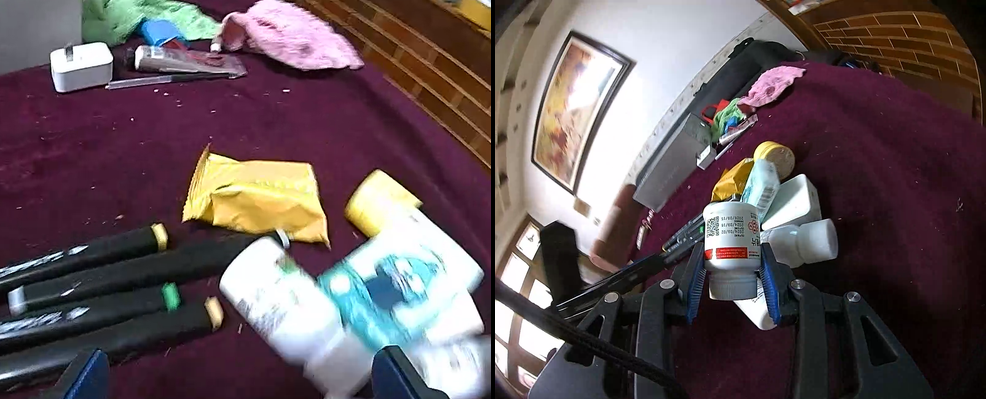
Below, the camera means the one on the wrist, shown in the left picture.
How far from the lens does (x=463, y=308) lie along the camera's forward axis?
0.610 feet

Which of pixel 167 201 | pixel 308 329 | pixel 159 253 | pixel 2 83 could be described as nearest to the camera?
pixel 308 329

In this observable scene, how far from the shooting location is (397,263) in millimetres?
180

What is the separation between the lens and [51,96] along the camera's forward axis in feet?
0.883

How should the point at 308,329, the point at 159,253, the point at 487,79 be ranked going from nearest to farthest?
the point at 308,329
the point at 159,253
the point at 487,79

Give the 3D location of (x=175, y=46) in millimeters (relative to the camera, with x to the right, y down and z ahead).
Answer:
(-63, -143, 326)

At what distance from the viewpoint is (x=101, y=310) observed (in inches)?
5.91

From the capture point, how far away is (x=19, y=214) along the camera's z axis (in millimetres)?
189

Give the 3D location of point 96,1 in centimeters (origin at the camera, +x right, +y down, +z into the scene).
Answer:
(-16.9, -23.8, 37.4)

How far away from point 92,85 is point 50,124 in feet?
0.183

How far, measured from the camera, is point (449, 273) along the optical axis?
0.173m

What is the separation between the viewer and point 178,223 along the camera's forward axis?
0.210 metres

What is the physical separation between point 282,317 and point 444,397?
0.079 meters

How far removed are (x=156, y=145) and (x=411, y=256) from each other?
0.175m

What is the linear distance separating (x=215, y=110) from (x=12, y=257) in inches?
7.37

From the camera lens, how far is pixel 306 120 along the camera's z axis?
31.5 cm

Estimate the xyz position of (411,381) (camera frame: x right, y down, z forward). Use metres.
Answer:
(0.045, 0.047, 0.085)

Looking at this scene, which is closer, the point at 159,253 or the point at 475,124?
the point at 159,253

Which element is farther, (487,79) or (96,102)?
(487,79)

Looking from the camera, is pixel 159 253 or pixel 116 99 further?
pixel 116 99

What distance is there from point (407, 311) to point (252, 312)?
0.078 metres

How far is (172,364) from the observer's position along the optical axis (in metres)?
0.155

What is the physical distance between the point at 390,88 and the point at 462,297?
10.71 inches
